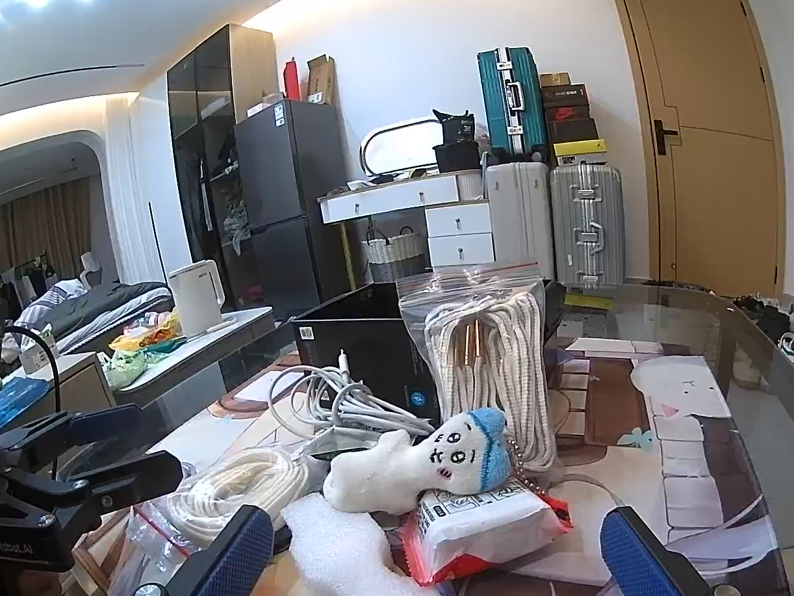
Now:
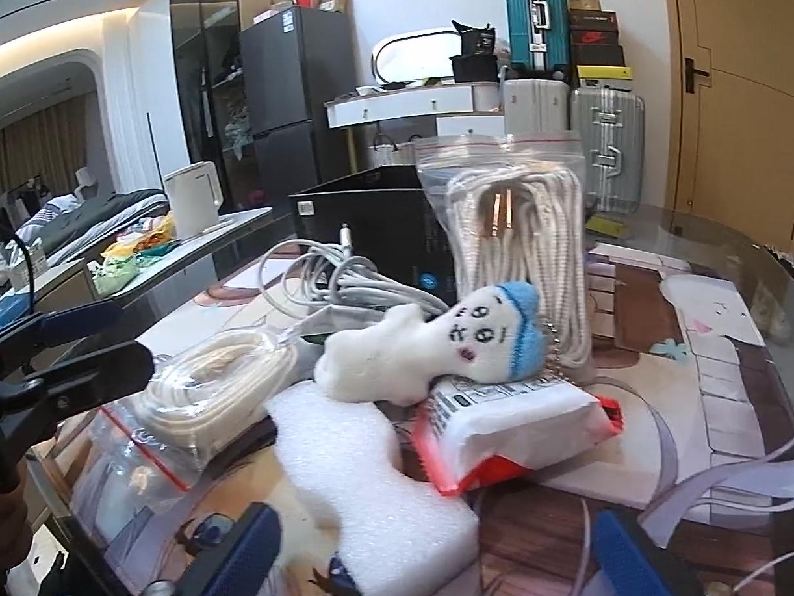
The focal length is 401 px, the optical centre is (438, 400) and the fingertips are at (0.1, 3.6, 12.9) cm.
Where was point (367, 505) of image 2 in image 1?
[363, 593]
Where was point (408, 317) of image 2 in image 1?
[397, 443]
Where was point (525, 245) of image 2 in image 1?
[494, 368]
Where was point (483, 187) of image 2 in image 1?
[454, 322]
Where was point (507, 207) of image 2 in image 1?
[476, 337]
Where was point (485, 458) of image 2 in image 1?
[456, 556]
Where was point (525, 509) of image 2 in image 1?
[499, 593]
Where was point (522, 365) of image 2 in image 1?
[490, 479]
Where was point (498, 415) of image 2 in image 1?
[465, 524]
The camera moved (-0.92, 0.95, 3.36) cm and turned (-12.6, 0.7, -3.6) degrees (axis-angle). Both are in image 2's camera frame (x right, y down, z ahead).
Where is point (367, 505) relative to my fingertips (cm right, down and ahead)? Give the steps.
Same point in image 1: (363, 593)
Lens distortion: too large to triangulate
Depth by eye ≈ 10.8 cm
Right of the camera = (x - centre x) × depth / focal length = (367 - 438) × 10.8 / 401 = -1.9 cm
Down from the camera = (y - centre y) × depth / focal length = (505 - 400) × 10.8 / 401 = 2.8 cm
Offset = (right, down, depth) - fingertips = (-1.9, 2.8, 10.8) - (0.1, 3.6, 12.9) = (-2.0, -0.8, -2.1) cm
If I closed now, would that point be between the fingertips? maybe
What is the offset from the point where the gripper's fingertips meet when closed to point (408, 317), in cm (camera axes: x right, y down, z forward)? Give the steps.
Same point in image 1: (397, 443)
Lens distortion: small
With the camera's turn undone = (397, 443) rotated by (12.6, -0.7, 3.6) degrees = (392, 352)
Shift in y = 352 - 317 = 35 px
Pixels from centre = 352 - 400 = -48 px
Depth = (focal length × move down - pixels from centre × move ahead) / shift = (401 × 0.95 - (-48) × 3.36) / 35 = (380.95 - (-161.28)) / 35 = 542.23 / 35 = 15.5 cm
Right of the camera = (x - centre x) × depth / focal length = (408 - 438) × 15.5 / 401 = -1.2 cm
Down from the camera = (y - centre y) × depth / focal length = (317 - 400) × 15.5 / 401 = -3.2 cm
Offset = (right, down, depth) - fingertips = (-1.2, -3.2, 15.5) - (0.1, 3.6, 12.9) = (-1.3, -6.8, 2.6) cm
If I closed now, would that point be between the fingertips? no
